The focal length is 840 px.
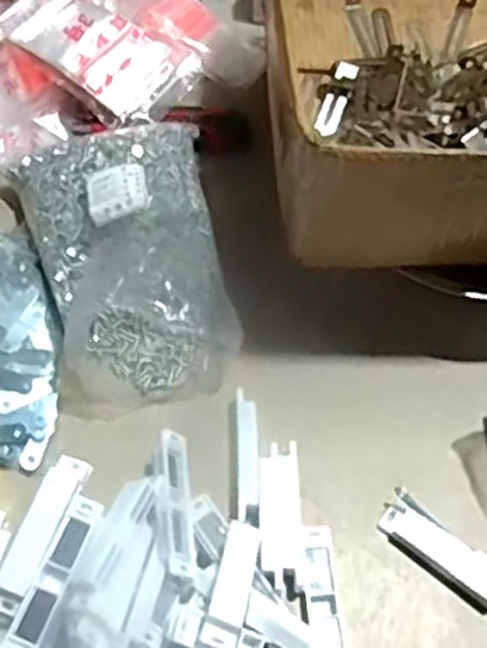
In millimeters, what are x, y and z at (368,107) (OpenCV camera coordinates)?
(91, -158, 607)

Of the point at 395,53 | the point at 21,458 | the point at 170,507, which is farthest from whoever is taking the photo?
the point at 395,53

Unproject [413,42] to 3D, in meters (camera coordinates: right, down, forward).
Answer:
(0.140, -0.232, 0.686)

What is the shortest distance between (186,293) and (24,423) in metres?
0.150

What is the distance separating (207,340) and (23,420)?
143 mm

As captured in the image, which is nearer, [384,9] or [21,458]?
[21,458]

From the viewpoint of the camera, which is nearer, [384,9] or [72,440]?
[72,440]

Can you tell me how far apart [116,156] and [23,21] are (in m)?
0.192

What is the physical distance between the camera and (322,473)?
0.577 meters

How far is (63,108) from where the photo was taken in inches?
28.06

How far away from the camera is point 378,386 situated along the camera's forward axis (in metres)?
0.616

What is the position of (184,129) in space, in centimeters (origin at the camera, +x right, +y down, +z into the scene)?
(-5.0, -16.3, 69.6)

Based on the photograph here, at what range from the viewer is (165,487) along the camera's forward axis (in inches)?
20.70

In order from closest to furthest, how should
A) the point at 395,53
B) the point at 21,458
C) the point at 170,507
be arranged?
1. the point at 170,507
2. the point at 21,458
3. the point at 395,53

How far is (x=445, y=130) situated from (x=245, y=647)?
37.1cm

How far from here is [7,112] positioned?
70.5 centimetres

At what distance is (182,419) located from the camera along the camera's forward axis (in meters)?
0.598

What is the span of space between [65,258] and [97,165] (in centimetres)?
7.4

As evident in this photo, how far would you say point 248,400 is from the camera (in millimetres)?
581

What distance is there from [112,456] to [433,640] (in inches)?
9.34

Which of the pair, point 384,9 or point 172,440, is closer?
point 172,440

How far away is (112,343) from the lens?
618mm

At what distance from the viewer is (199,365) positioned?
2.018 ft
